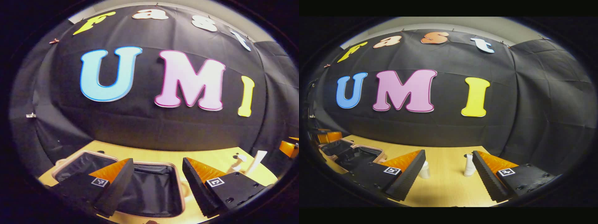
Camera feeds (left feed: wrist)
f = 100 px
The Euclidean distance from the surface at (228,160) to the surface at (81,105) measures 97.3 centimeters.
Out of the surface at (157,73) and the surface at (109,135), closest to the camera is the surface at (157,73).
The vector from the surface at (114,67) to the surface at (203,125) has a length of 55.2 centimeters.
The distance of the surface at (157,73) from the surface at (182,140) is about 39.9 centimeters.
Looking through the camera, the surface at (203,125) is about 46.3 centimeters away.
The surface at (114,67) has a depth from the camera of 41.9 centimeters.
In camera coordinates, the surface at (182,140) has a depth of 50.0 centimeters.
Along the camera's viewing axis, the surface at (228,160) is 41.8 centimeters out.
